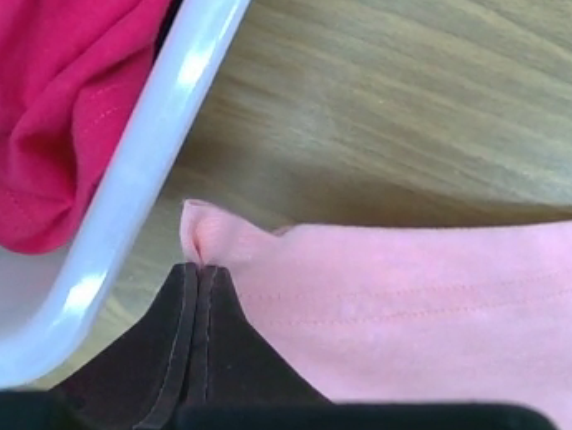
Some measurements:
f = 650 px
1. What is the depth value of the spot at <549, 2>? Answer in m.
0.237 metres
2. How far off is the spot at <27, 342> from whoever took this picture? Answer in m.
0.161 metres
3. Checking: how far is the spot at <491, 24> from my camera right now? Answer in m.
0.240 metres
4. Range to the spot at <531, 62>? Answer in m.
0.241 metres
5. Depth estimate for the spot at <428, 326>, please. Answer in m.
0.267 metres
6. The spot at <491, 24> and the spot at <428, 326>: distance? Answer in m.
0.118 metres
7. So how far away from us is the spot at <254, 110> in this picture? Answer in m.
0.253 metres
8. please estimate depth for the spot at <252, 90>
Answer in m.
0.252 metres
